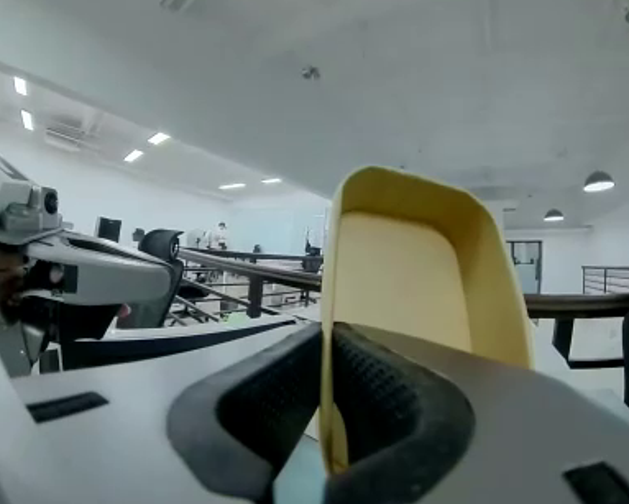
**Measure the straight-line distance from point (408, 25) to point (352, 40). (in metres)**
0.63 meters

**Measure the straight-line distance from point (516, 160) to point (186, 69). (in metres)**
5.32 meters

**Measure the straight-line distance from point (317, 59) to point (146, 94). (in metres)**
1.91 meters

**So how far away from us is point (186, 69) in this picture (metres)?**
1.83 meters

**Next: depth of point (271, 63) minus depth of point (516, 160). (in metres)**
-1.09 meters

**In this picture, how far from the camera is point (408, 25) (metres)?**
1.75 meters

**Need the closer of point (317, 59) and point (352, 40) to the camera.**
point (352, 40)

